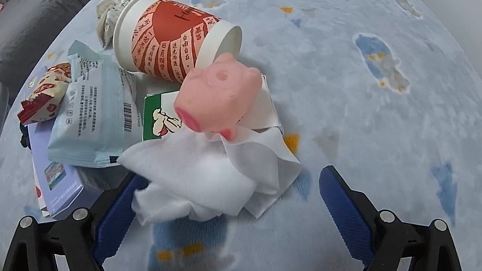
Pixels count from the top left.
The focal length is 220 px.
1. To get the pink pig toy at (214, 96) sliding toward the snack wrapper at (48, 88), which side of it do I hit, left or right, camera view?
Right.
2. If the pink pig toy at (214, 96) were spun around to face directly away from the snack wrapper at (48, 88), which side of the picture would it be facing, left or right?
Right.
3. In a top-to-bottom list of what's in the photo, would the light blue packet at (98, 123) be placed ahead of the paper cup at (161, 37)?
No.
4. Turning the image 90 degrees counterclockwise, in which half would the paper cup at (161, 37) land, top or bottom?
Bottom.
